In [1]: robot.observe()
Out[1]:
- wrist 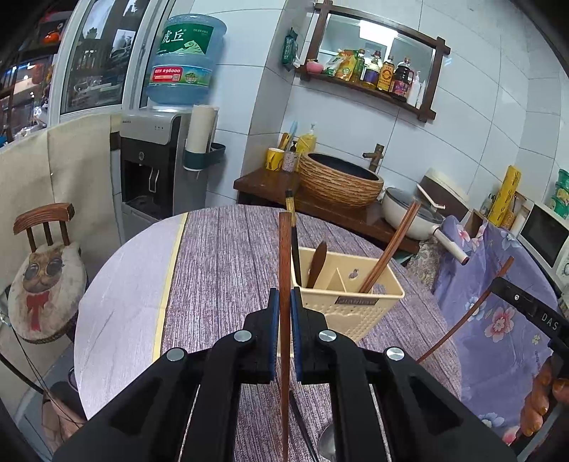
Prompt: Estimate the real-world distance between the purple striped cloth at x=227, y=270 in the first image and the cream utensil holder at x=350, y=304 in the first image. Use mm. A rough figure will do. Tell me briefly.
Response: Best guess: 262 millimeters.

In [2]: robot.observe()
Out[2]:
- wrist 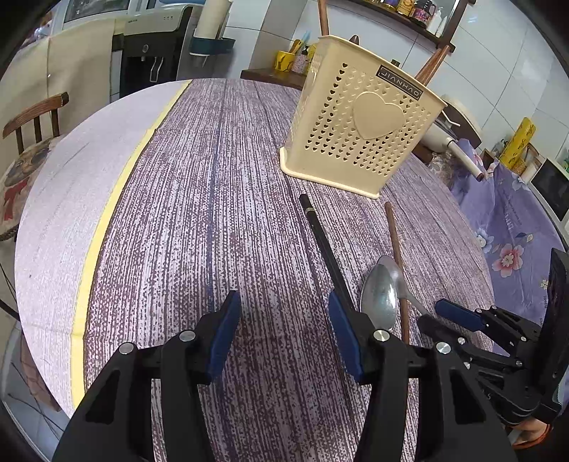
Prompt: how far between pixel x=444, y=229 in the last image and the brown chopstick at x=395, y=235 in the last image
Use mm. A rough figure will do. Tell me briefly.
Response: Roughly 148 millimeters in a straight line.

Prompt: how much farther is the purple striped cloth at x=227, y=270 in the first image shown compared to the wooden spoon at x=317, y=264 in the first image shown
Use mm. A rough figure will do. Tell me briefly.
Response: By about 152 millimeters.

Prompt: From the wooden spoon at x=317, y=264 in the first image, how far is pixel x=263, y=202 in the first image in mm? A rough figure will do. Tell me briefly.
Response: About 675 millimeters.

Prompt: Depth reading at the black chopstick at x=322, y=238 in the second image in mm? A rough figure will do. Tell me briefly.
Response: 179 millimeters, roughly.

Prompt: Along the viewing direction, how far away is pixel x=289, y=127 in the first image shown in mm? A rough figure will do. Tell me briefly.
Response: It's roughly 1096 millimeters from the lens.

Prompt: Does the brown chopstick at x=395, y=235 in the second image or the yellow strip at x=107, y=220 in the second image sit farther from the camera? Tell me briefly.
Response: the brown chopstick

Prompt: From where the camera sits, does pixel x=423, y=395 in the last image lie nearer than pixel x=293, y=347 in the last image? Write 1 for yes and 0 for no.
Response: 1

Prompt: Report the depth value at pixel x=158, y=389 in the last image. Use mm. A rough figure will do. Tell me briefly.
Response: That's 81 millimeters.

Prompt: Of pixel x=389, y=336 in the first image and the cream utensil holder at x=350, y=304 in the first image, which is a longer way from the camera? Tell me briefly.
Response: I'd go with pixel x=389, y=336 in the first image.

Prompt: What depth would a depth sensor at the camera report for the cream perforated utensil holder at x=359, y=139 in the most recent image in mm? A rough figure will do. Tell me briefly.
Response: Somewhere near 193 millimeters.

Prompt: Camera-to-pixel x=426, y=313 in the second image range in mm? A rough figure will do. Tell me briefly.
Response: It's roughly 156 millimeters from the lens.

